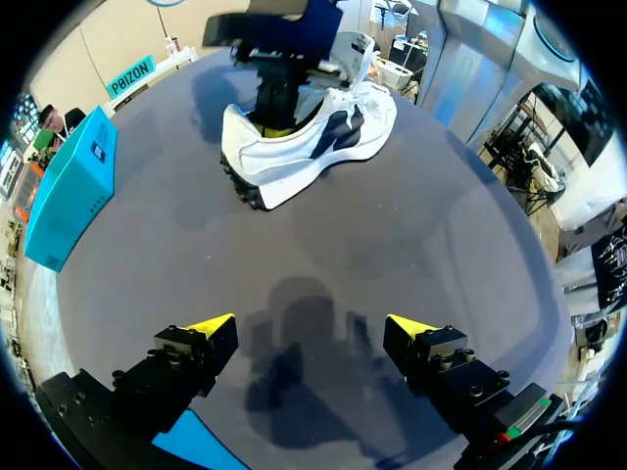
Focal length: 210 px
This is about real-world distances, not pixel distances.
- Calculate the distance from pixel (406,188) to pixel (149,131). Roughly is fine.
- 0.57 meters
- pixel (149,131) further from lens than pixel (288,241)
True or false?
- true
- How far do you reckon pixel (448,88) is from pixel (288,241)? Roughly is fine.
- 0.72 meters
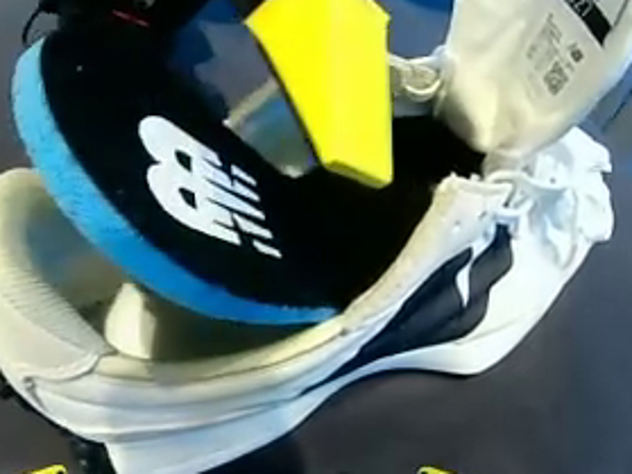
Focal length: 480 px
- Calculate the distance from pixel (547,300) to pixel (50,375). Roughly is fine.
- 0.19 meters
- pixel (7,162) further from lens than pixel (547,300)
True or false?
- true
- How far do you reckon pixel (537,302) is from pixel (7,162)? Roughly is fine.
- 0.29 meters
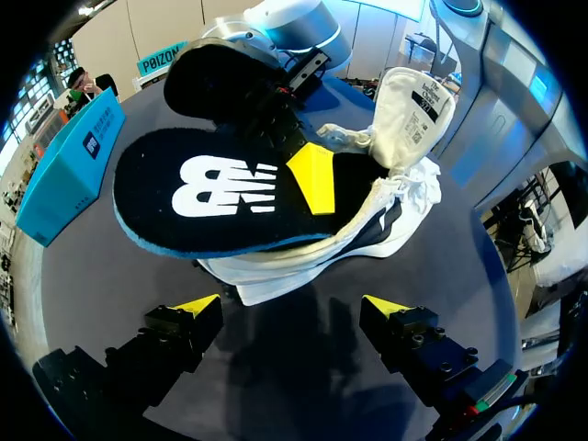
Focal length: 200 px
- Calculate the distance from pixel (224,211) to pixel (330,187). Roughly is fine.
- 0.07 meters
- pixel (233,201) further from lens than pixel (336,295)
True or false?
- false
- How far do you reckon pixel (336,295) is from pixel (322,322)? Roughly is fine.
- 0.03 meters
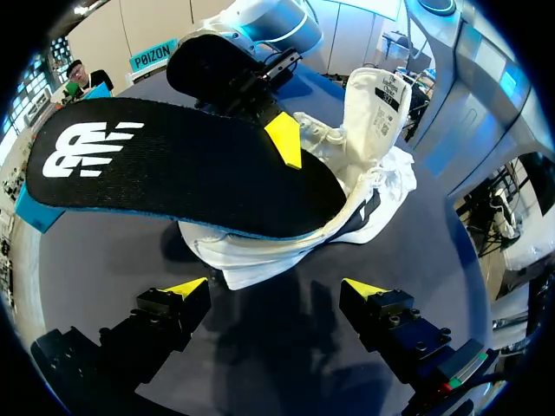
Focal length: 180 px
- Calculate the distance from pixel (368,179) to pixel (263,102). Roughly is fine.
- 0.10 meters
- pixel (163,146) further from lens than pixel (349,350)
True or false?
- false
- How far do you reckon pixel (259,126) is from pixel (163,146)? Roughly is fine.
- 0.07 meters
